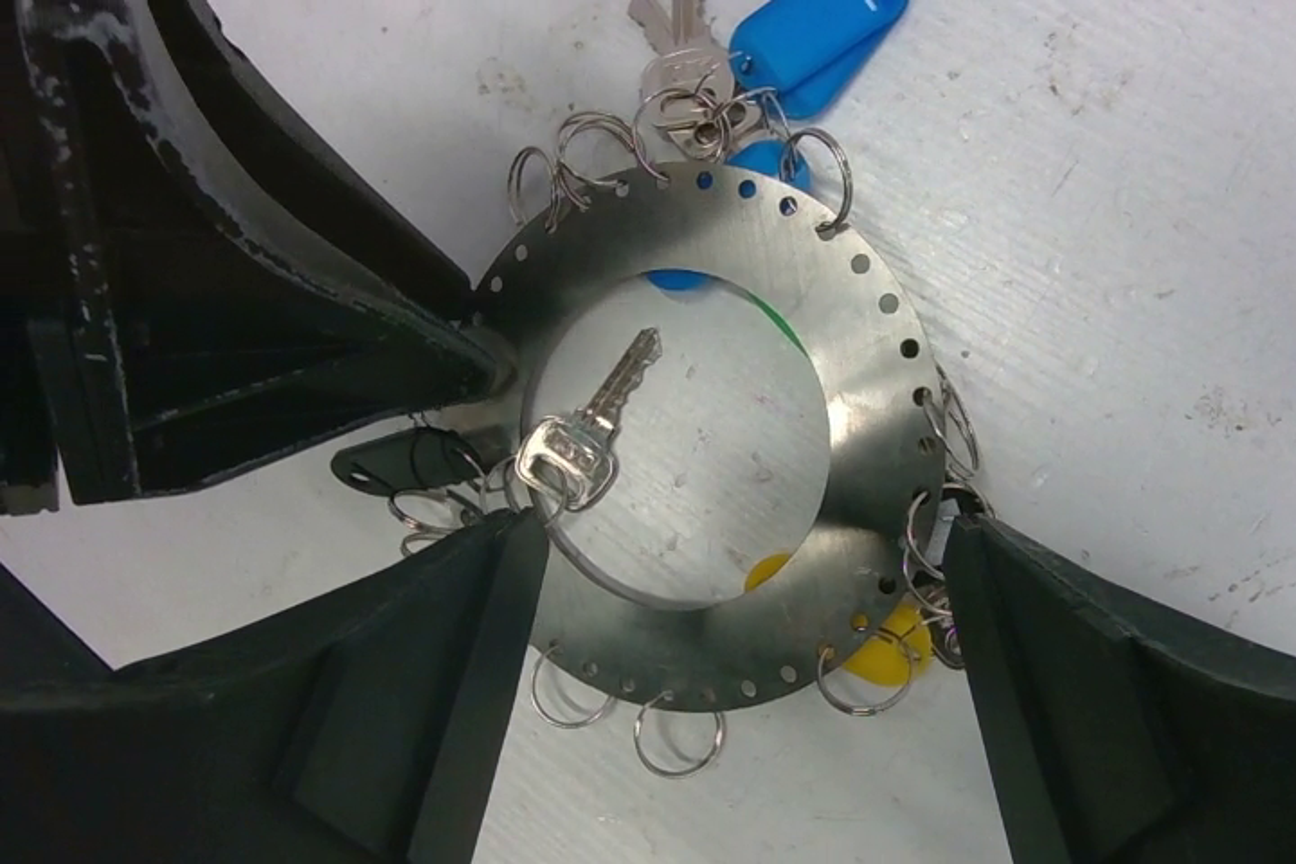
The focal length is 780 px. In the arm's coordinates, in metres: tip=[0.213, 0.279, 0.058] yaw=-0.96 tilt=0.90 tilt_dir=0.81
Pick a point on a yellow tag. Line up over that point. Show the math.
Yellow tag: at (877, 665)
Going straight down, the gripper lands at: (794, 502)
Error right in the picture ≈ 0.022 m
Error up in the picture ≈ -0.040 m
Picture right, in the arm's axes = (cos(yaw), sin(yaw)) = (cos(-0.96), sin(-0.96)) = (0.574, -0.819)
Picture up, in the arm's axes = (-sin(yaw), cos(yaw)) = (0.819, 0.574)
Move = error right · picture right + error up · picture up = 0.022 · (0.574, -0.819) + (-0.040) · (0.819, 0.574) = (-0.020, -0.041) m
Goal = tip + move = (0.213, 0.279) + (-0.020, -0.041) = (0.193, 0.238) m
Length of the move = √((-0.020)² + (-0.041)²) = 0.046 m
Lined up already (within 0.02 m)? 0.046 ≥ 0.02, so no
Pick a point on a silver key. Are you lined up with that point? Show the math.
Silver key: at (569, 445)
Going straight down, the gripper lands at: (794, 502)
Error right in the picture ≈ -0.061 m
Error up in the picture ≈ 0.014 m
Picture right, in the arm's axes = (cos(yaw), sin(yaw)) = (cos(-0.96), sin(-0.96)) = (0.574, -0.819)
Picture up, in the arm's axes = (-sin(yaw), cos(yaw)) = (0.819, 0.574)
Move = error right · picture right + error up · picture up = -0.061 · (0.574, -0.819) + 0.014 · (0.819, 0.574) = (-0.024, 0.058) m
Goal = tip + move = (0.213, 0.279) + (-0.024, 0.058) = (0.189, 0.337) m
Length of the move = √((-0.024)² + 0.058²) = 0.063 m
Lined up (within 0.02 m)? 0.063 ≥ 0.02, so no
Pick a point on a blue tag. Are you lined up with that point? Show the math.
Blue tag: at (760, 157)
Going straight down, the gripper lands at: (794, 502)
Error right in the picture ≈ -0.007 m
Error up in the picture ≈ 0.087 m
Picture right, in the arm's axes = (cos(yaw), sin(yaw)) = (cos(-0.96), sin(-0.96)) = (0.574, -0.819)
Picture up, in the arm's axes = (-sin(yaw), cos(yaw)) = (0.819, 0.574)
Move = error right · picture right + error up · picture up = -0.007 · (0.574, -0.819) + 0.087 · (0.819, 0.574) = (0.067, 0.056) m
Goal = tip + move = (0.213, 0.279) + (0.067, 0.056) = (0.280, 0.335) m
Length of the move = √(0.067² + 0.056²) = 0.087 m
Lined up (within 0.02 m)? 0.087 ≥ 0.02, so no
